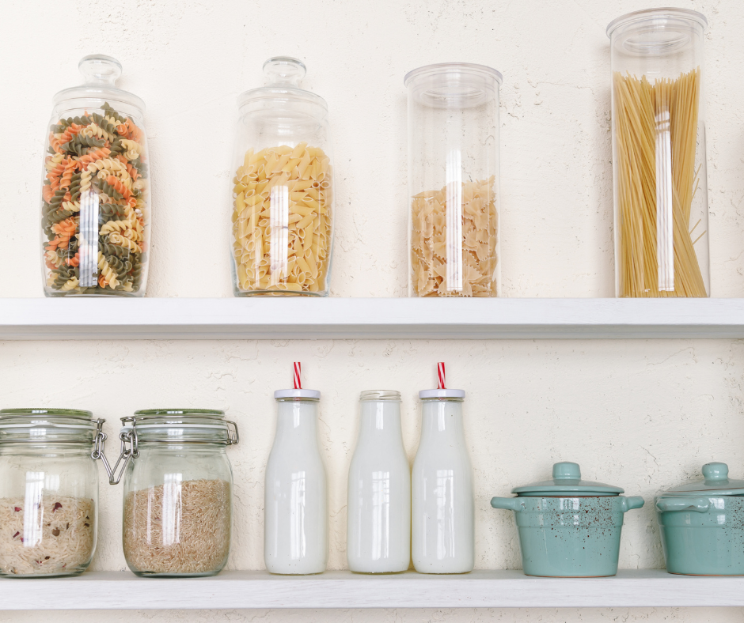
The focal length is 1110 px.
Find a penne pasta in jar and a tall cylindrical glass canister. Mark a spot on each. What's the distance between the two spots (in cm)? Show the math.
Penne pasta in jar: at (282, 190), depth ~ 117.9 cm
Tall cylindrical glass canister: at (659, 153), depth ~ 119.2 cm
Difference in the image plane ~ 40.5 cm
Depth difference = 119.2 - 117.9 = 1.3 cm
Straight-line distance = sqrt(difference in the image plane**2 + depth difference**2) = sqrt(40.5**2 + 1.3**2) = 40.5 cm
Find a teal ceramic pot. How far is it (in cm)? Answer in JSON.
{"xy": [568, 524], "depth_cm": 115.6}
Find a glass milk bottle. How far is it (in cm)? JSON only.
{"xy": [295, 490], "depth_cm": 118.6}
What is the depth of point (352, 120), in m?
1.32
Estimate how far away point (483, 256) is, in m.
1.19
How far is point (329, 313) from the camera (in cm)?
114.5
